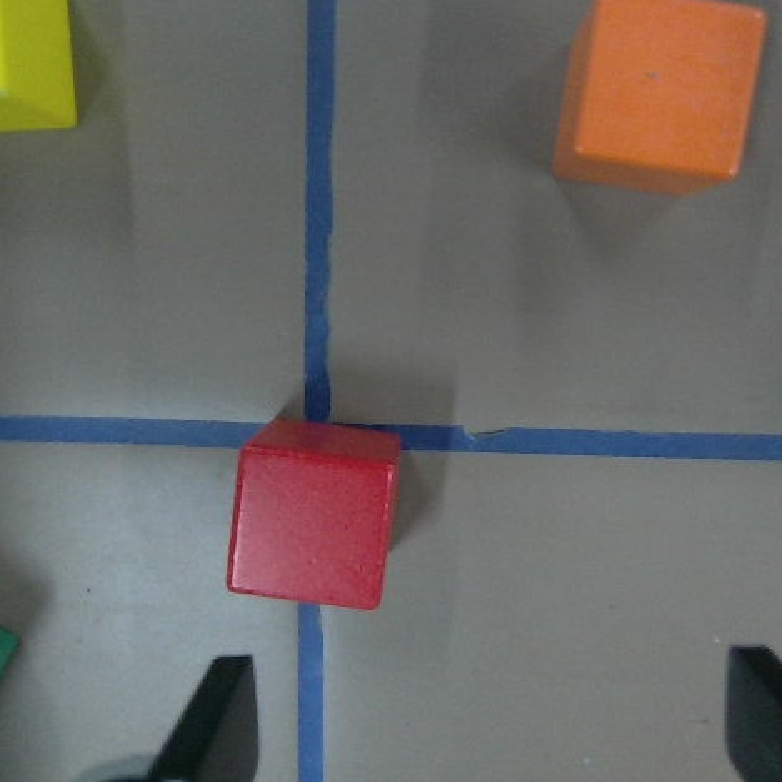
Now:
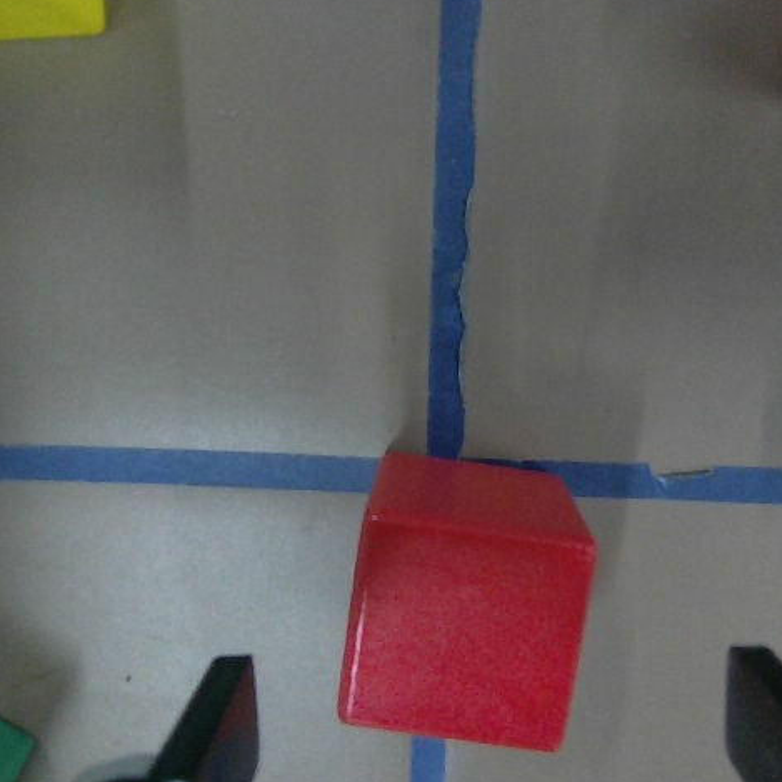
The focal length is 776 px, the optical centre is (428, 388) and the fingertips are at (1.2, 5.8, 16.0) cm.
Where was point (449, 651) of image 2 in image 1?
[300, 537]
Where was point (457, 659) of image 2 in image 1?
[305, 542]
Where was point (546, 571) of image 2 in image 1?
[362, 481]
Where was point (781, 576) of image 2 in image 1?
[557, 505]
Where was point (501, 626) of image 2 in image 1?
[334, 519]
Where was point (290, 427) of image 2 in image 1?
[207, 401]
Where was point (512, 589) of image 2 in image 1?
[341, 494]
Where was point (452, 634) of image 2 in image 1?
[302, 525]
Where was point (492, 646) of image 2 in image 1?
[329, 533]
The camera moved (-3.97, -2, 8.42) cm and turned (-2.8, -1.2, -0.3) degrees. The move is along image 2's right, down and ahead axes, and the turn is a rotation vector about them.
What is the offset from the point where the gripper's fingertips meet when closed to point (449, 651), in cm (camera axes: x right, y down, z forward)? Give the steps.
In image 1: (300, 537)
Lens distortion: small
Without the rotation = (300, 537) rotated by (2.8, 1.2, 0.3) degrees = (317, 497)
Disparity in y = 497 − 651 = -154 px
Pixels from centre = 497 − 388 = 109 px
Depth = (focal length × move down − pixels from centre × move ahead) ÷ disparity = (776 × (-2) − 109 × 8.42) ÷ (-154) = (-1552 − 917.78) ÷ (-154) = -2469.78 ÷ (-154) = 16.0 cm
Right of the camera = (x − centre x) × depth ÷ focal length = (449 − 428) × 16.0 ÷ 776 = 0.4 cm
Down from the camera = (y − centre y) × depth ÷ focal length = (651 − 388) × 16.0 ÷ 776 = 5.4 cm
From the fingertips = (right, down, depth) − fingertips = (0.4, 5.4, 16.0) − (1.2, 5.8, 16.0) = (-0.8, -0.4, 0.0) cm
Between the fingers? yes
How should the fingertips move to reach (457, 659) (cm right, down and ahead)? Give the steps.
In image 1: (305, 542)
Lens distortion: small
Without the rotation = (305, 542) rotated by (2.8, 1.2, 0.3) degrees = (322, 502)
Disparity in y = 502 − 659 = -157 px
Pixels from centre = 502 − 388 = 114 px
Depth = (focal length × move down − pixels from centre × move ahead) ÷ disparity = (776 × (-2) − 114 × 8.42) ÷ (-157) = (-1552 − 959.88) ÷ (-157) = -2511.88 ÷ (-157) = 16.0 cm
Right of the camera = (x − centre x) × depth ÷ focal length = (457 − 428) × 16.0 ÷ 776 = 0.6 cm
Down from the camera = (y − centre y) × depth ÷ focal length = (659 − 388) × 16.0 ÷ 776 = 5.6 cm
From the fingertips = (right, down, depth) − fingertips = (0.6, 5.6, 16.0) − (1.2, 5.8, 16.0) = (-0.6, -0.2, 0.0) cm
Between the fingers? yes
